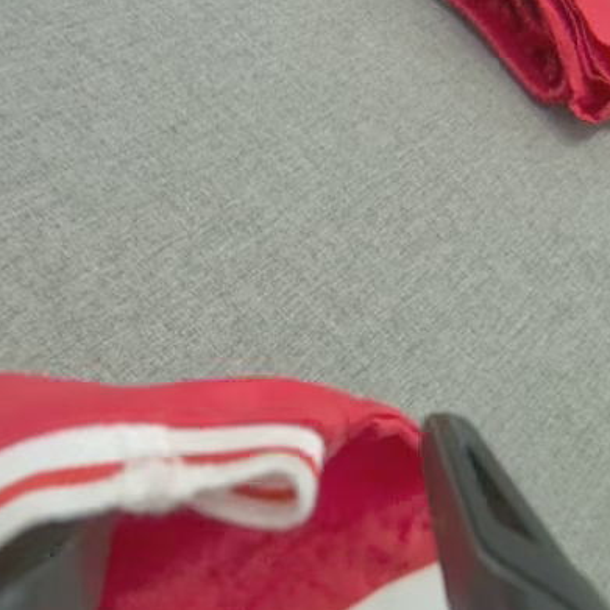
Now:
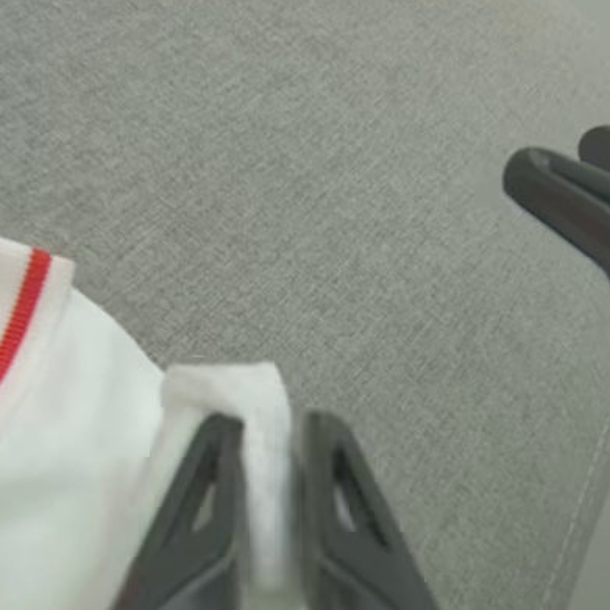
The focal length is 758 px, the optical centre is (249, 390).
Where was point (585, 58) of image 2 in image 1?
out of view
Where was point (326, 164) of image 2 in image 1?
[604, 412]
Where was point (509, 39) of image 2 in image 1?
out of view
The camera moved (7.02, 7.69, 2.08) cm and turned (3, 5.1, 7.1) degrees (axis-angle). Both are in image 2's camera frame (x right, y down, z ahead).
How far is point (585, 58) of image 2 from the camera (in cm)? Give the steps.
In image 1: out of view, so can't triangulate
Depth ≈ 36.8 cm
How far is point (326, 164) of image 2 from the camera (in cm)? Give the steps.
In image 1: (604, 412)
Lens distortion: small
With the camera's turn undone = (604, 412) rotated by (-3, -5.1, -7.1) degrees = (528, 412)
Disparity in y = 412 - 164 = 248 px
Pixels from centre = 412 - 390 = 22 px
Depth = (focal length × move down - pixels from centre × move ahead) / disparity = (758 × 7.69 - 22 × 2.08) / 248 = (5829.02 - 45.76) / 248 = 5783.26 / 248 = 23.3 cm
